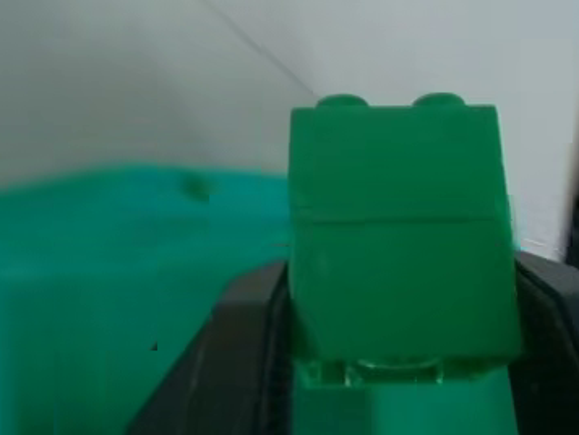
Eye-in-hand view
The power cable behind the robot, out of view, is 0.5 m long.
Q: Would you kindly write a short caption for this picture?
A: A dark gripper holds green toy bricks in front of a blurred teal and white background.
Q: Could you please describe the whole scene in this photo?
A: Two dark gripper fingers are holding green toy building bricks, which appear to be stacked one on the other. Behind them is a blurry teal object, with a pale grey or white surface above it.
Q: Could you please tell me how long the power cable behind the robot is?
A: The power cable is 0.5 m long.
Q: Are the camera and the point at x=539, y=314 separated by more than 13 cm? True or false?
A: false
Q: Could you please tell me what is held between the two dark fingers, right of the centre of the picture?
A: Green toy building bricks
